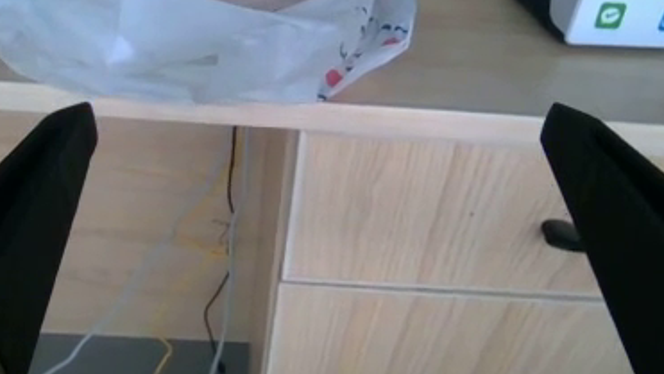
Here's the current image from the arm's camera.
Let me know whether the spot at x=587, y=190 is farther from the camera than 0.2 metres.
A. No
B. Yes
A

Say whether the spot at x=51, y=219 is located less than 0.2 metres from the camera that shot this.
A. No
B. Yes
B

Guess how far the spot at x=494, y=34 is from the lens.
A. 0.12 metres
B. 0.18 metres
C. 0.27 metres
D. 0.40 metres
D

